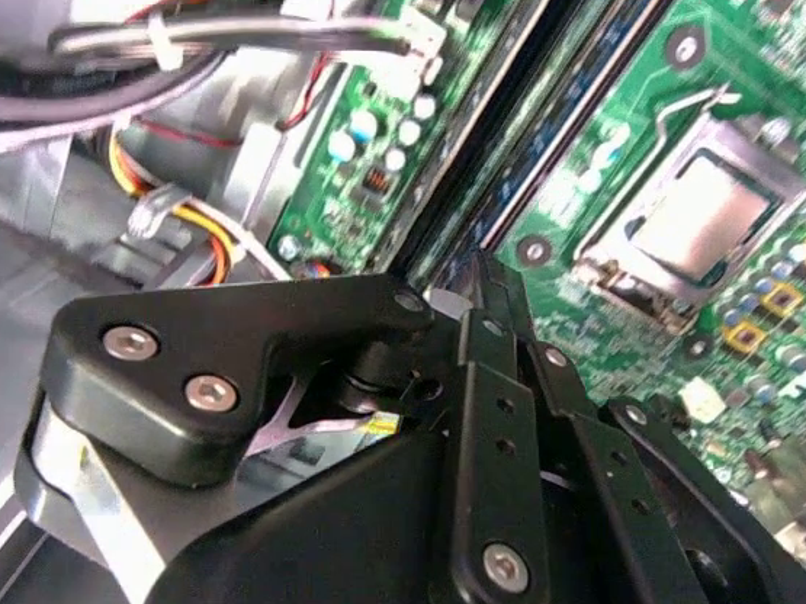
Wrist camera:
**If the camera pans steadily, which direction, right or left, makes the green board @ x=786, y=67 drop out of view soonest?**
left

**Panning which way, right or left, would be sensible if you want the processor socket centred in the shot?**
right

